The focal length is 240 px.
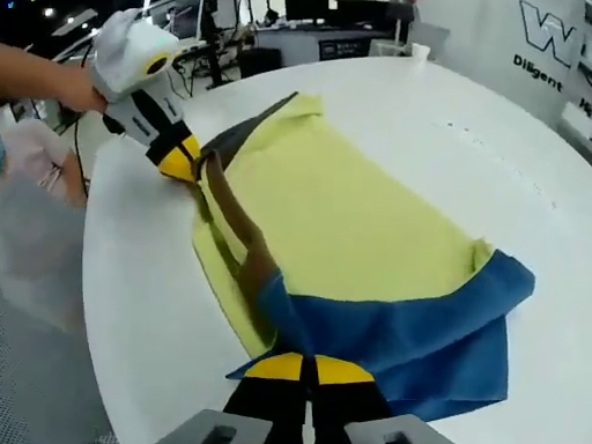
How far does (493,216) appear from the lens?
211 millimetres

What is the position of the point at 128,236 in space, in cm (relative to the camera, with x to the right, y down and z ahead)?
(-19.1, 1.2, 23.2)

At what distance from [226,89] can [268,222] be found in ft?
1.55

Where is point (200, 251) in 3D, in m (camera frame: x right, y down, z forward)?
(-0.085, 0.025, 0.204)

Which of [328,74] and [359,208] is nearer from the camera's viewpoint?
[359,208]

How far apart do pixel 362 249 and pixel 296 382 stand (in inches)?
5.02

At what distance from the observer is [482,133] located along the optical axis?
1.114 ft

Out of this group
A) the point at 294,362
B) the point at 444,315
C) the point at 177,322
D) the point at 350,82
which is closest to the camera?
the point at 294,362

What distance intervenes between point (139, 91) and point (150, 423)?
294 mm

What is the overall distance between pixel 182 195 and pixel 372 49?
234.4cm

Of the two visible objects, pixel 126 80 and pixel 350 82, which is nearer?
pixel 126 80

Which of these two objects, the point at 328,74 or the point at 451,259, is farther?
the point at 328,74

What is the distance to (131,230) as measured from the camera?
23.7cm

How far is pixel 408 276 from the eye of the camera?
0.17 m

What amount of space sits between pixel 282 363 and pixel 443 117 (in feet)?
1.56

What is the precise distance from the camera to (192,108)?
1.525 ft

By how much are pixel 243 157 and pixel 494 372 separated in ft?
1.04

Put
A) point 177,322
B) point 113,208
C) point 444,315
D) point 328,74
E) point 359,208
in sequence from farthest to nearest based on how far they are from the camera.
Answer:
point 328,74 > point 113,208 > point 359,208 > point 177,322 > point 444,315

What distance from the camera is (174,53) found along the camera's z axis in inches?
6.46

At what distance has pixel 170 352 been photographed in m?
0.15

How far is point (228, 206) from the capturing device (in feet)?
0.62

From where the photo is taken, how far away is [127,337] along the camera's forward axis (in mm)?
157

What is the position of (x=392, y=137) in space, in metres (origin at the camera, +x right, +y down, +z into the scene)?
(0.135, -0.123, 0.314)
